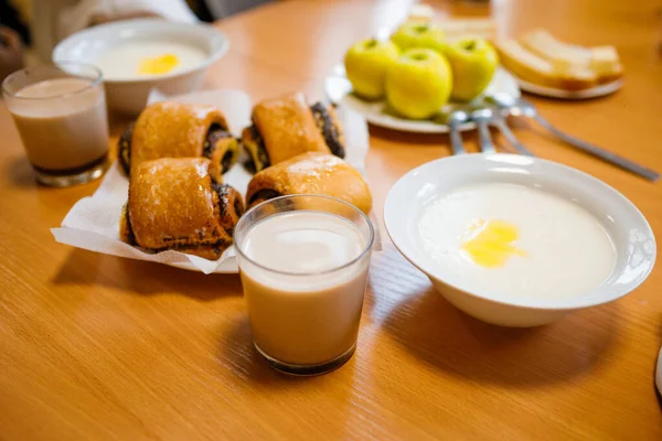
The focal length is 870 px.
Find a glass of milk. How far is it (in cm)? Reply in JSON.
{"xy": [303, 279], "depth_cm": 51.3}
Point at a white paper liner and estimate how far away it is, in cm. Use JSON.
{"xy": [115, 189], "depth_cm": 70.0}
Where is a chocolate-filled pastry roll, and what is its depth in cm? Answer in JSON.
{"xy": [179, 208], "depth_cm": 61.3}
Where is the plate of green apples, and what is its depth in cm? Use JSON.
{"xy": [417, 77], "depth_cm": 81.0}
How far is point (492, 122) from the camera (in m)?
0.831
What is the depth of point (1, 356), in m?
0.560
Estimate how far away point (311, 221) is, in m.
0.560
